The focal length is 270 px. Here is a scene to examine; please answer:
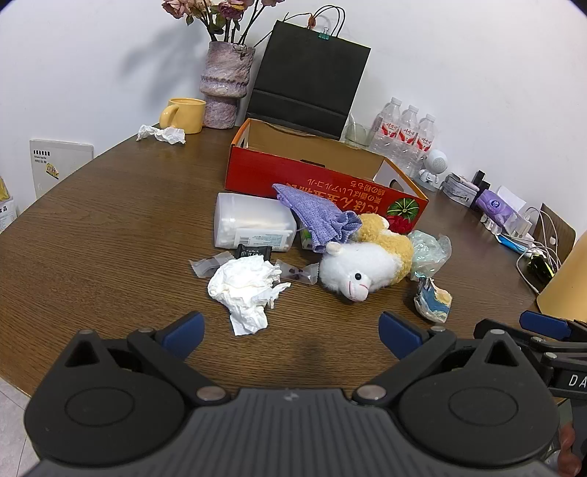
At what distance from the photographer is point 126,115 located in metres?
0.726

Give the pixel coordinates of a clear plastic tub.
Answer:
[253, 222]

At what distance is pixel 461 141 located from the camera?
78.0 cm

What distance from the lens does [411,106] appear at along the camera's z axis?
0.699 metres

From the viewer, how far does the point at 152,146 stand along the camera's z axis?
0.481 m

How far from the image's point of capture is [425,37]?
58.8 centimetres

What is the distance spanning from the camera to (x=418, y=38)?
593 mm

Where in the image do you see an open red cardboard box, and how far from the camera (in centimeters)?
(323, 187), 40.1 centimeters

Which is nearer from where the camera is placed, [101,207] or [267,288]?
[267,288]

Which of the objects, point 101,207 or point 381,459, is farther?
point 101,207

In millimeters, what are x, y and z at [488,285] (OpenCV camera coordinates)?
(359, 71, 408)

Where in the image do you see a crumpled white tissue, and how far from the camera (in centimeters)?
(246, 286), 22.4 centimeters

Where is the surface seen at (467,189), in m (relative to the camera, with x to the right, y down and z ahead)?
(0.605, -0.198, 0.799)

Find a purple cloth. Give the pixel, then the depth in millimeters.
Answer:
(319, 217), 312 millimeters

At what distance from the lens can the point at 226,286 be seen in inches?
8.78

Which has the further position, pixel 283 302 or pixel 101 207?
pixel 101 207

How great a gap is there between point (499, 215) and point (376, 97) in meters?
0.522

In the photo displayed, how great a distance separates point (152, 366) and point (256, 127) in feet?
1.851

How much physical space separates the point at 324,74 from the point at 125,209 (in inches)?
22.35

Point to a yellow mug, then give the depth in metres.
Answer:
(183, 114), 0.550 metres

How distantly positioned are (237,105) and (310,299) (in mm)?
633

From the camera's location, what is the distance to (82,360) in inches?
2.67

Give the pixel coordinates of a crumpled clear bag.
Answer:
(427, 251)
